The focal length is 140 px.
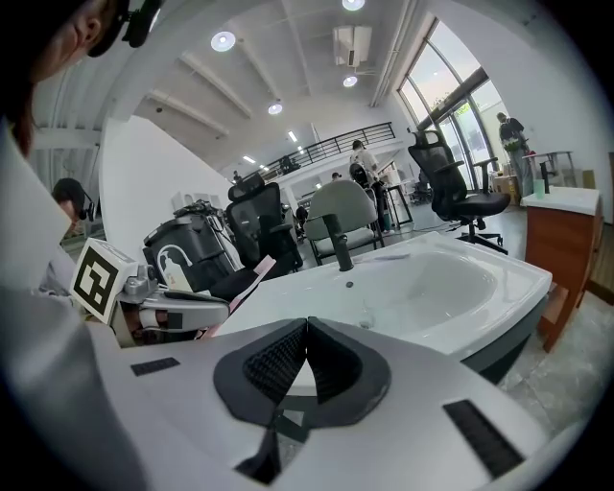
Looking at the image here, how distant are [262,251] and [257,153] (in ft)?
18.024

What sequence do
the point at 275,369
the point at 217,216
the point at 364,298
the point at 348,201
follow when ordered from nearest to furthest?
the point at 275,369
the point at 364,298
the point at 348,201
the point at 217,216

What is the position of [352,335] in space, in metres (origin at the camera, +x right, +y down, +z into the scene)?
(0.027, 0.054, 0.076)

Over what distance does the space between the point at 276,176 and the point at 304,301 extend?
5.809m

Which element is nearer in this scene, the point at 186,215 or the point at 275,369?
the point at 275,369

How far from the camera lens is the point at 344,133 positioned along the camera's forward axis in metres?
4.758

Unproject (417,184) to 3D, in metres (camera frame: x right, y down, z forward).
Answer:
(3.479, -1.904, 3.687)

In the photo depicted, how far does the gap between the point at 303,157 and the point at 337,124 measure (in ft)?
6.245

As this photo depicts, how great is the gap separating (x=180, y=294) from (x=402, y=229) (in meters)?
2.790

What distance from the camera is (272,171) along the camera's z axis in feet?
17.450

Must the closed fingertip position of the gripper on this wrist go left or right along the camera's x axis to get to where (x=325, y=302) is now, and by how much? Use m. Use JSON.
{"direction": "right", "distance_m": 0.061}

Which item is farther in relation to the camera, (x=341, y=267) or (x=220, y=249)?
(x=220, y=249)

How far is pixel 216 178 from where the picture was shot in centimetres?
327.6

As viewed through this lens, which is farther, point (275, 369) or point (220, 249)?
point (220, 249)

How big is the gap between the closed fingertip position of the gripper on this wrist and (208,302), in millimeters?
131

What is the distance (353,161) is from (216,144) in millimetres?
5155

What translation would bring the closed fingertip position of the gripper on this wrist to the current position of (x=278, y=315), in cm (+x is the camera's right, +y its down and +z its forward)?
(-6.8, 13.4, 25.5)

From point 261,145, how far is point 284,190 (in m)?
2.025

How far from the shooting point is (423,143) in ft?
2.999

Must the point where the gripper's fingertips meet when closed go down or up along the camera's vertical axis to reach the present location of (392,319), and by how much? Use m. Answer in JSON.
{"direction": "down", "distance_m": 0.141}

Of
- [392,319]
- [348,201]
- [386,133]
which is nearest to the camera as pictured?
[392,319]

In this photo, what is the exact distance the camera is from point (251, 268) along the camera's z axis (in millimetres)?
1078

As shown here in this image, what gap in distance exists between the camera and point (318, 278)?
1.472ft

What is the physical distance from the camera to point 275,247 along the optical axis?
3.627 ft

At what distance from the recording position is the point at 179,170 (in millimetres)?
2137

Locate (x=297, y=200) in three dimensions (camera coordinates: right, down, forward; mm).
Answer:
(-346, -1742, 5523)

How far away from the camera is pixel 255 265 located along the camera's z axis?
1165 millimetres
